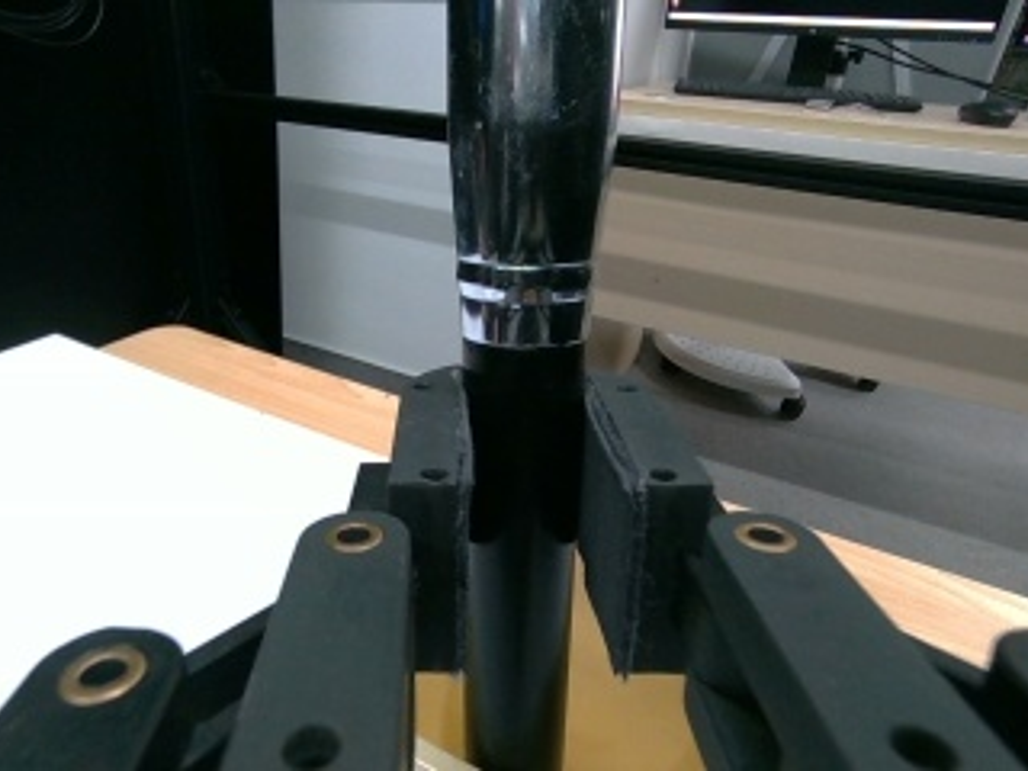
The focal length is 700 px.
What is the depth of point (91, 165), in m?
1.261
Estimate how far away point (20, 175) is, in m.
1.167
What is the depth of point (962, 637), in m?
0.313
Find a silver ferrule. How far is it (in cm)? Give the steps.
Pixel: (531, 46)
Opposite edges: (454, 173), (605, 173)
Apparent size = 605 - 454 = 151 px
Physical size ~ 1.8 cm
Depth = focal length * physical size / apparent size = 700 * 1.8 / 151 = 8.3 cm
